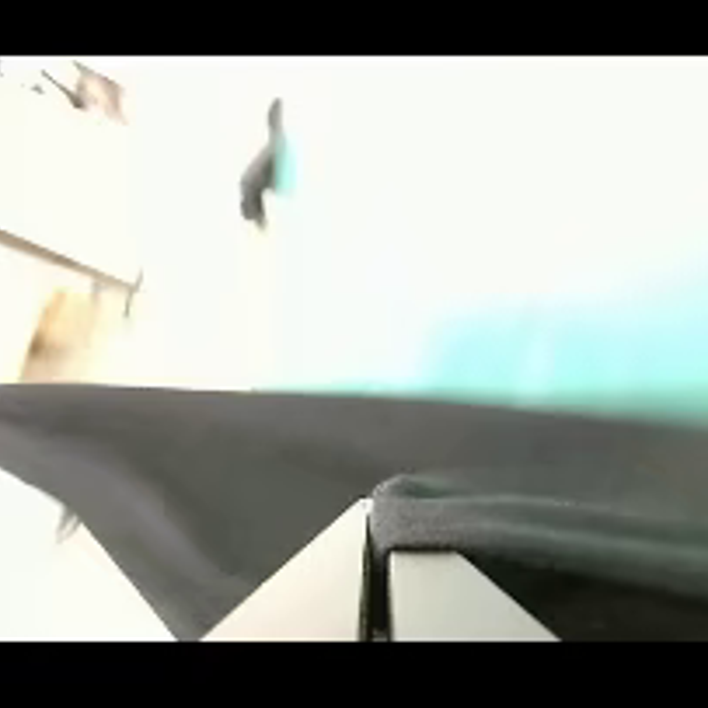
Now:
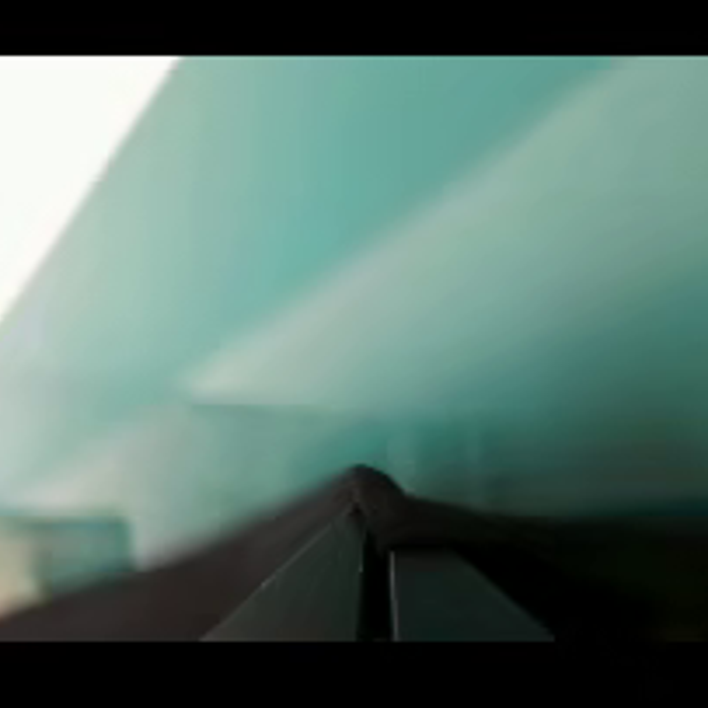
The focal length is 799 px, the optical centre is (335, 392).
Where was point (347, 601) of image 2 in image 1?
on the gripper
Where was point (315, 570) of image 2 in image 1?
on the gripper
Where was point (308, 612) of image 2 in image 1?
on the gripper
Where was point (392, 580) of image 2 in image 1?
on the gripper
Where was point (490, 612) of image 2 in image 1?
on the gripper
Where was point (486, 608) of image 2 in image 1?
on the gripper
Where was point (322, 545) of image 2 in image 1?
on the gripper
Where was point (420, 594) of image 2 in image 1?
on the gripper
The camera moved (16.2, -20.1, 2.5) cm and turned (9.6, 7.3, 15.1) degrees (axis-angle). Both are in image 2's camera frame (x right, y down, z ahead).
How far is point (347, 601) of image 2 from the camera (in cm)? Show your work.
In image 1: it moves with the camera, so can't triangulate
Estimated depth ≈ 11.7 cm
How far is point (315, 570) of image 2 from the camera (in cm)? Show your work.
In image 1: it moves with the camera, so can't triangulate
Estimated depth ≈ 12.8 cm
